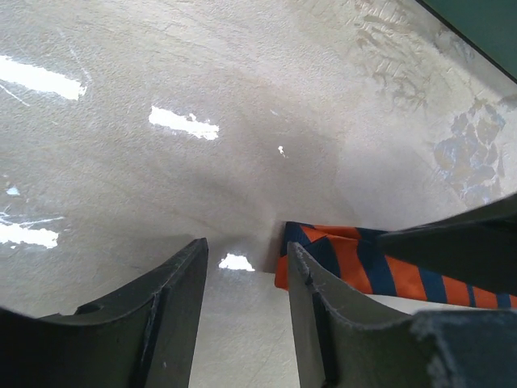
How far do I need to slide sideways to line up with the striped fabric seen at (345, 250)? (in inches)
=> right: 2.3
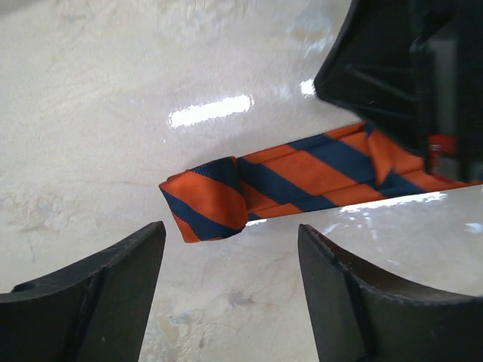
How far do I need to slide sideways to line up with the orange-and-dark-blue diagonally striped fabric necktie seen at (349, 165)? (in inches)
=> right: 3.1
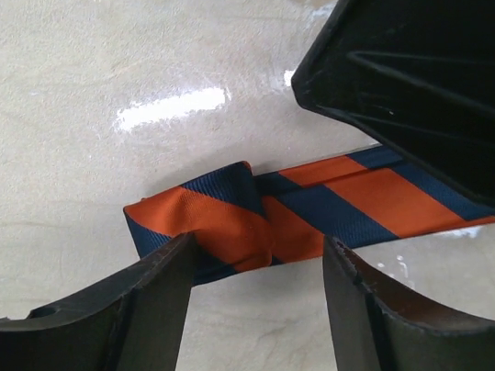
How far do I need to slide sideways to line up with the orange-and-dark-blue diagonally striped fabric necktie seen at (366, 196)? (in inches)
=> right: 2.0
